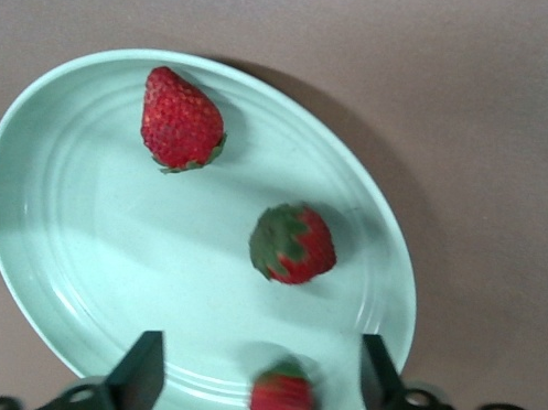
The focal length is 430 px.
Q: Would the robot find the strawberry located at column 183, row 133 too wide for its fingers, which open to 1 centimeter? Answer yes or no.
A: Yes
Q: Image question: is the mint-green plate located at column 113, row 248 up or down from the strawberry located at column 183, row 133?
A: Down
